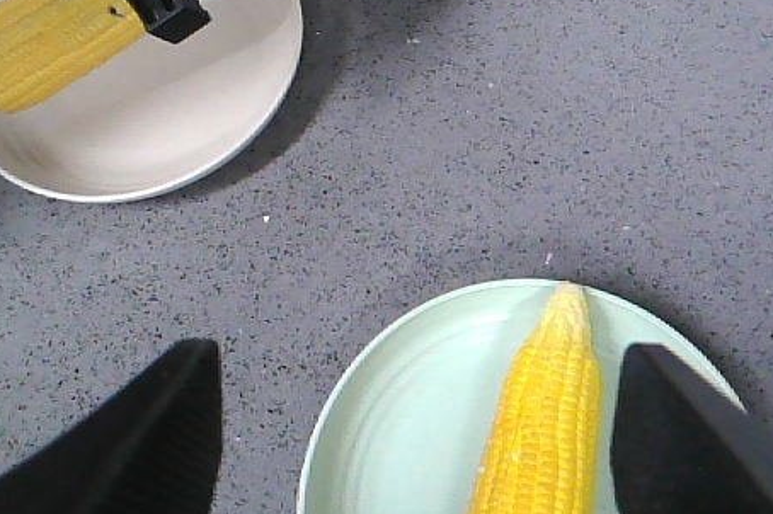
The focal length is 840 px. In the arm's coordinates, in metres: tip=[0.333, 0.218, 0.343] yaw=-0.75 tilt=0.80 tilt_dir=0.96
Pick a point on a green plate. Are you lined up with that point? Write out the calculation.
Green plate: pixel (375, 475)
Where the gripper would land if lowered vertically: (492, 512)
Gap right in the picture ≈ -0.051 m
Gap up in the picture ≈ 0.017 m
Picture right, in the arm's axes = (cos(yaw), sin(yaw)) = (cos(-0.75), sin(-0.75)) = (0.732, -0.682)
Picture up, in the arm's axes = (-sin(yaw), cos(yaw)) = (0.682, 0.732)
Move = gap right × picture right + gap up × picture up = -0.051 × (0.732, -0.682) + 0.017 × (0.682, 0.732) = (-0.026, 0.047) m
Target = tip + move = (0.333, 0.218) + (-0.026, 0.047) = (0.307, 0.265) m
Length of the move = √((-0.026)² + 0.047²) = 0.054 m
Lined up (within 0.02 m)? 0.054 ≥ 0.02, so no
